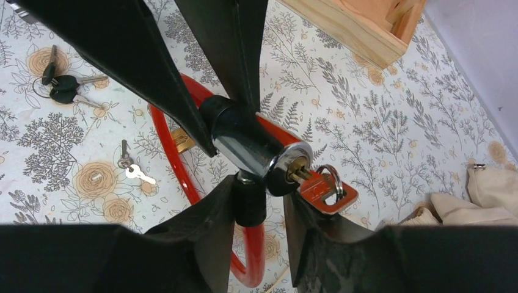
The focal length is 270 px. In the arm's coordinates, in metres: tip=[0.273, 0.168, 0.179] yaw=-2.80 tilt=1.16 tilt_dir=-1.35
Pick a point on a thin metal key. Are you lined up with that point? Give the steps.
Thin metal key: pixel (69, 82)
Spot straight below the gripper: (260, 181)
Error right in the picture ≈ -0.179 m
Error up in the picture ≈ 0.128 m
Picture right, in the arm's axes = (cos(yaw), sin(yaw)) = (cos(-2.80), sin(-2.80)) = (-0.942, -0.335)
Picture up, in the arm's axes = (-sin(yaw), cos(yaw)) = (0.335, -0.942)
Move = error right × picture right + error up × picture up = -0.179 × (-0.942, -0.335) + 0.128 × (0.335, -0.942) = (0.211, -0.061) m
Goal = tip + move = (0.273, 0.168) + (0.211, -0.061) = (0.484, 0.107) m
Distance to move = √(0.211² + (-0.061)²) = 0.220 m
Lined up (within 0.02 m)? 0.220 ≥ 0.02, so no
